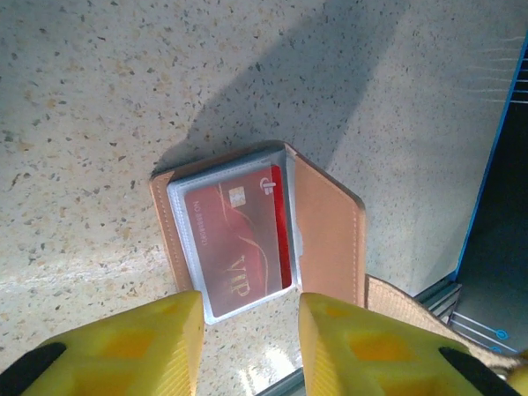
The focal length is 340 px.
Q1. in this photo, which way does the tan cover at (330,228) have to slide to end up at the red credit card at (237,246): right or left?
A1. Left.

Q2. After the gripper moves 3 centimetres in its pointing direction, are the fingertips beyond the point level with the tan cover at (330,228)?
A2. No.

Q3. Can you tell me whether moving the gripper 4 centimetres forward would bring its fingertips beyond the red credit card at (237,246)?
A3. No.

